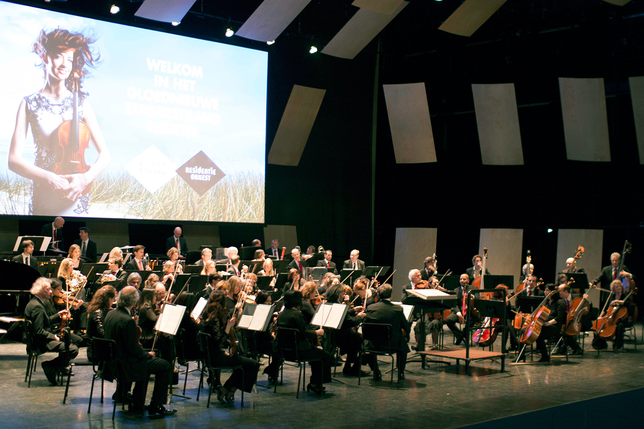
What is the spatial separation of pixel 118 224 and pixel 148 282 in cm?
556

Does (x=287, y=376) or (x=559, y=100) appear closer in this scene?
(x=287, y=376)

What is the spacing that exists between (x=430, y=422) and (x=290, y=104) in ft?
31.6

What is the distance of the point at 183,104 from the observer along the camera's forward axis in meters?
11.7

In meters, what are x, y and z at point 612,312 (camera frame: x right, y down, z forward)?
(4.13, 1.39, 9.06)

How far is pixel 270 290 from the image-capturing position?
9.24 m

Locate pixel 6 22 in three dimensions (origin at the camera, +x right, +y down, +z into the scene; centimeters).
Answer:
(-486, -295, 983)

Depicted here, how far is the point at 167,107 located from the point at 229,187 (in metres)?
1.97

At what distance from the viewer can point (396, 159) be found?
13.9 m

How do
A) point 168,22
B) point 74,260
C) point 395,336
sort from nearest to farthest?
point 395,336
point 74,260
point 168,22

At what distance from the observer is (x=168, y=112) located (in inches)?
456

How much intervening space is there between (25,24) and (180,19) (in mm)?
2390

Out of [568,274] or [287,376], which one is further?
[568,274]

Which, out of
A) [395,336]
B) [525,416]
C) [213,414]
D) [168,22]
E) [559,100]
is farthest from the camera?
[559,100]

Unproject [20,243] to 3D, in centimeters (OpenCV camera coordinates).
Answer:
(-422, 41, 893)

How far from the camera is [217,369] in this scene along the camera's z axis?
20.2 feet

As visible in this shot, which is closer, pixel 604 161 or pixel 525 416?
pixel 525 416

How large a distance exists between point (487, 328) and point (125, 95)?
7189 mm

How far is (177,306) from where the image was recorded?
17.9ft

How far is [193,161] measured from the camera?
1198 centimetres

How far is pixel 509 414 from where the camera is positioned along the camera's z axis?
5453mm

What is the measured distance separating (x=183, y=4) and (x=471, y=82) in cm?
692

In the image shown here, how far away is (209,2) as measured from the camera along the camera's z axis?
487 inches
